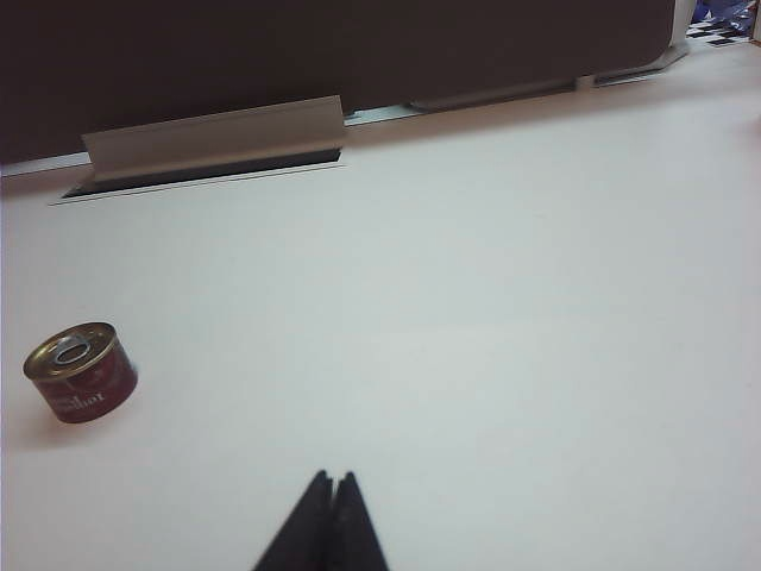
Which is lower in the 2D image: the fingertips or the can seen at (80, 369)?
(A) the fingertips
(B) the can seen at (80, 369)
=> (A) the fingertips
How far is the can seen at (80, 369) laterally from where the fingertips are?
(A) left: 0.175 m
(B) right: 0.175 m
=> (A) left: 0.175 m
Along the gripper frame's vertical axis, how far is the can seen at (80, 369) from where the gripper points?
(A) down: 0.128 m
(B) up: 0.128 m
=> (A) down: 0.128 m
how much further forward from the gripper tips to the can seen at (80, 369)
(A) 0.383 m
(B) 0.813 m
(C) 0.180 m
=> (C) 0.180 m
